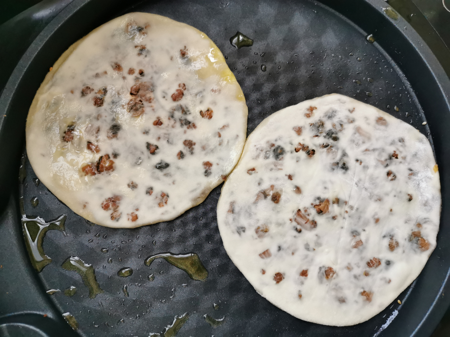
### Tell me the distance from the camera to pixel (391, 282).
A) 33 cm B) 72 cm C) 22 cm D) 48 cm
C

### How far from the camera would you say the oil droplet at (183, 263) is?
A) 23 cm B) 13 cm
A

### How far is the uncooked dough pancake at (330, 209) from where the picture was taken?
A) 38 cm B) 22 cm
B

### depth of pixel (432, 30)
A) 25 cm B) 37 cm C) 17 cm D) 55 cm
A

### Quick sanity check: pixel (282, 13) more than 53 cm out from the camera?
A) No B) Yes
A

### camera to pixel (185, 115) distance pls
A) 23 cm B) 11 cm
A

